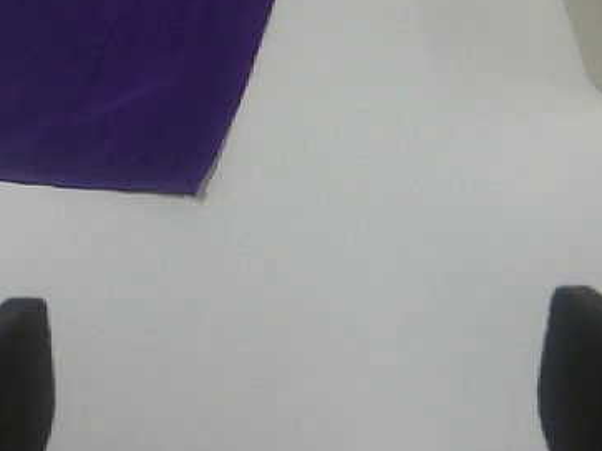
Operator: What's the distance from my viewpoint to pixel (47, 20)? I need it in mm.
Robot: 513 mm
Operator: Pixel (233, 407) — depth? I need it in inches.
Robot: 14.7 in
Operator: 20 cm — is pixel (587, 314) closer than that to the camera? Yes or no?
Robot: Yes
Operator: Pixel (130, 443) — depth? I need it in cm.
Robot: 36.7 cm
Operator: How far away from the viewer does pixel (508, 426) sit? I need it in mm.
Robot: 361 mm
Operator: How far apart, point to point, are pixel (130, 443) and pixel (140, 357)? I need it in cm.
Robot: 3.9 cm
